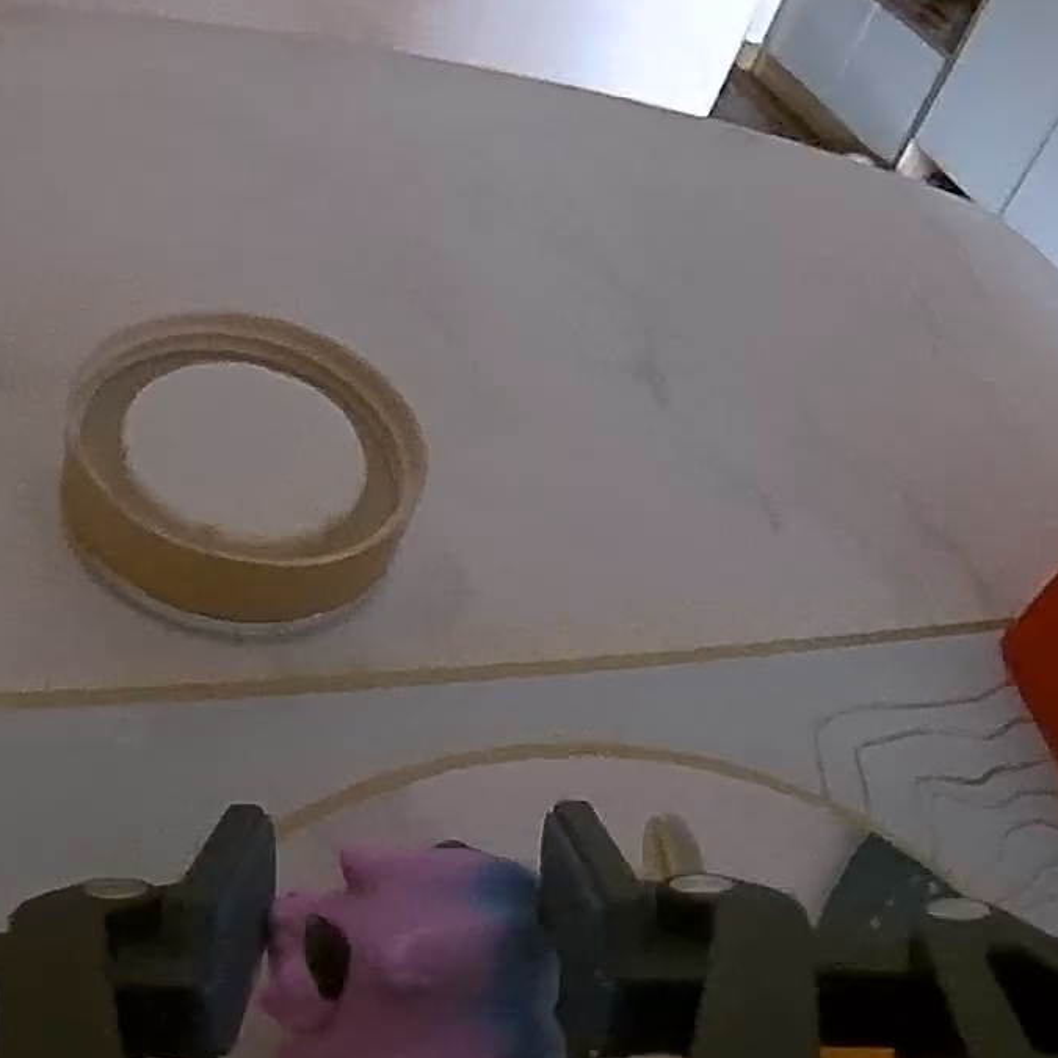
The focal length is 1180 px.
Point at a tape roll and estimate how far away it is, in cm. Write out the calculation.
Location: (223, 579)
Edge pixels: (67, 427), (410, 518)
Size in the image = √((410 − 67)² + (518 − 427)²) = 355 px
True size ≈ 7.1 cm
Distance = focal length × true size / size in the image = 1180 × 7.1 / 355 = 23.6 cm
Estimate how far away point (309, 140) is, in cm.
37.4
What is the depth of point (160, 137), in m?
0.350
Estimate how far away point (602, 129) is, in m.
0.454
